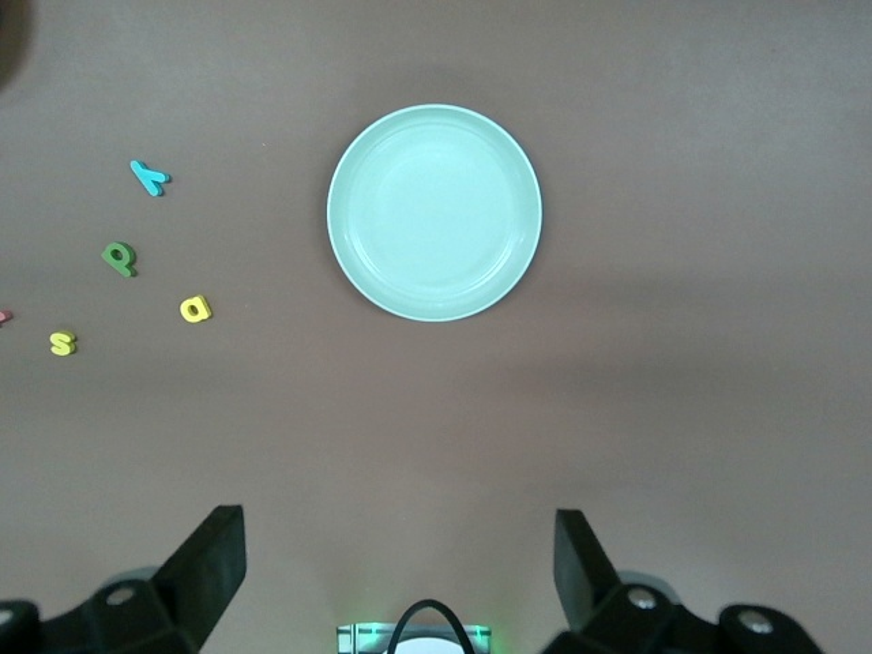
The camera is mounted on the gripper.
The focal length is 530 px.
Relative to the jaws and in their own frame, the blue plate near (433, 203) is 9 mm right, 139 mm up and 358 mm forward.
